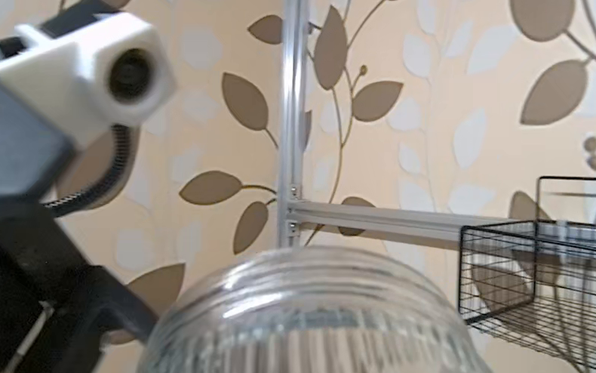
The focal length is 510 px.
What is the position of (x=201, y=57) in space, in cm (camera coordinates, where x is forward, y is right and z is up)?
(86.1, -16.0, 20.3)

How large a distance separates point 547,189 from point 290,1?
58.8cm

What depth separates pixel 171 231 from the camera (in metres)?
0.834

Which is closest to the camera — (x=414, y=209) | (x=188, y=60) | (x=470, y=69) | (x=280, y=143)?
(x=470, y=69)

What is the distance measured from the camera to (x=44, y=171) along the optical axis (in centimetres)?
11.2

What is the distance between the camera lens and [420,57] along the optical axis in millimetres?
742

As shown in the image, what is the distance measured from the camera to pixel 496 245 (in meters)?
0.607

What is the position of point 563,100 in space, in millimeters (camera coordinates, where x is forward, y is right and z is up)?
(574, 306, 92)

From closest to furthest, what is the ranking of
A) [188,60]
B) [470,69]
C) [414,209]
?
[470,69] → [414,209] → [188,60]

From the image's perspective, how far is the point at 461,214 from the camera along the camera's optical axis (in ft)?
2.194

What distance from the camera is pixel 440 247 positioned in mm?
694

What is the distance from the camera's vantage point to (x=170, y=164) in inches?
32.66

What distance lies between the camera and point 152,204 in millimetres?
814

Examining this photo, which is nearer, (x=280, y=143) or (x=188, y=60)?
(x=188, y=60)

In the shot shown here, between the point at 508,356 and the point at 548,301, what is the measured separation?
0.300ft

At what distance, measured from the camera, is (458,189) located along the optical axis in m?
0.679

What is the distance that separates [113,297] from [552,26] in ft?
1.880

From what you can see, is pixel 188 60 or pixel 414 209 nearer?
pixel 414 209

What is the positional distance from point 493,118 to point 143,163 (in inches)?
20.49

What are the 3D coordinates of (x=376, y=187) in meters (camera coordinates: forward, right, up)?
(0.800, 0.126, -0.002)

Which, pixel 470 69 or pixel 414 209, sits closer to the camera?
pixel 470 69

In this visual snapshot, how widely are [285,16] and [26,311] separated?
2.720 feet

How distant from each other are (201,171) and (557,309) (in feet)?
1.859
